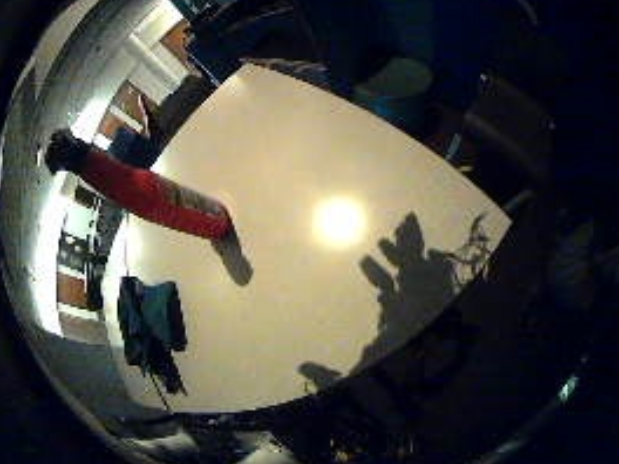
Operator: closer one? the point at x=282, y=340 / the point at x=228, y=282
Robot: point at x=282, y=340
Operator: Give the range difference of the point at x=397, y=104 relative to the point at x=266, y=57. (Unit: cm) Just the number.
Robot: -33.0
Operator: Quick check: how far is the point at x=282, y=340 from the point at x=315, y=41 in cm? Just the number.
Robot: 110.6
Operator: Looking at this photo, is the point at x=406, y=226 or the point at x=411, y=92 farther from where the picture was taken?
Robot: point at x=411, y=92
